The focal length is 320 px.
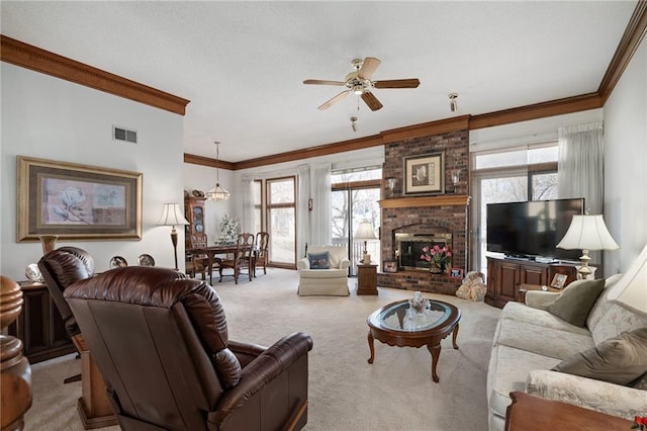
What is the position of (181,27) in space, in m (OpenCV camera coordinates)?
(-1.22, -1.62, 2.75)

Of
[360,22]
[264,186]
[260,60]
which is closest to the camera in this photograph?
[360,22]

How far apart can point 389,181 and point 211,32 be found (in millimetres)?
4125

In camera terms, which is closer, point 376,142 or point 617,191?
point 617,191

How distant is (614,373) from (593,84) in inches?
162

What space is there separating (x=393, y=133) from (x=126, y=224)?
180 inches

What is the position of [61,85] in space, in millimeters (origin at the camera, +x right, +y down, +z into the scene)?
(-2735, -1354, 3328)

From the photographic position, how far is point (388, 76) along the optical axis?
365 centimetres

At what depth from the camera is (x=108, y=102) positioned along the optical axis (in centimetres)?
370

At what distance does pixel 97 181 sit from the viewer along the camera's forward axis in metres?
3.60

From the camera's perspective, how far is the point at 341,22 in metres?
2.69

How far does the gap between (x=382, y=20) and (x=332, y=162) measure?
4481 millimetres

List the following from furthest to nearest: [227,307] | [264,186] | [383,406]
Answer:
1. [264,186]
2. [227,307]
3. [383,406]

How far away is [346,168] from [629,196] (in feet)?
15.2

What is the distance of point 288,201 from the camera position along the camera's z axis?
8.16m

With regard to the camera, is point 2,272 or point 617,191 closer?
point 2,272

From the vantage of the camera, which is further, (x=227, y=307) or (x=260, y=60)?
(x=227, y=307)

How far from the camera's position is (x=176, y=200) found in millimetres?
4445

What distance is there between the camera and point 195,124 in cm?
543

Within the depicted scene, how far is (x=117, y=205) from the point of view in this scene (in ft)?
12.4

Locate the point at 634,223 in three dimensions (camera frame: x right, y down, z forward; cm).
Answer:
(281, 7, 288)

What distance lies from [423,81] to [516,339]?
2944 mm

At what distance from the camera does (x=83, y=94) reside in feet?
11.5
